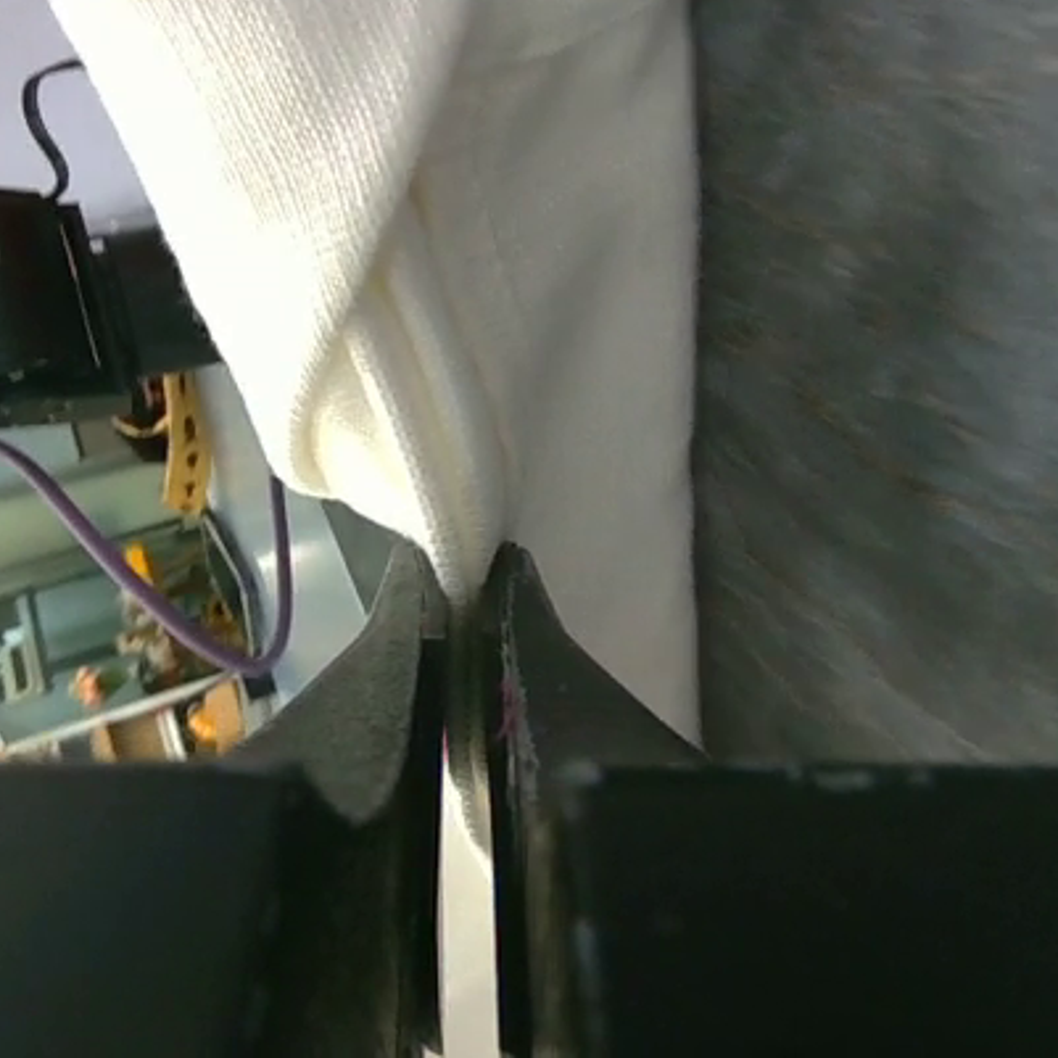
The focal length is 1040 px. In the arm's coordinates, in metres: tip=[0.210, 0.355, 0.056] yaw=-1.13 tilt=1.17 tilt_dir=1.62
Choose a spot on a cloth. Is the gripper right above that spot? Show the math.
Cloth: at (381, 40)
Going straight down, the gripper lands at: (599, 534)
Gap right in the image ≈ 0.006 m (as if seen from straight overhead; perspective puts the point's pixel left of the landing spot)
Gap up in the image ≈ 0.074 m
Image right, in the arm's axes = (cos(yaw), sin(yaw)) = (cos(-1.13), sin(-1.13)) = (0.427, -0.904)
Image up, in the arm's axes = (-sin(yaw), cos(yaw)) = (0.904, 0.427)
Move = gap right * image right + gap up * image up = 0.006 * (0.427, -0.904) + 0.074 * (0.904, 0.427) = (0.069, 0.026) m
Goal = tip + move = (0.210, 0.355) + (0.069, 0.026) = (0.279, 0.381) m
Distance to move = sqrt(0.069^2 + 0.026^2) = 0.074 m
Lined up (within 0.02 m)? 0.074 >= 0.02, so no
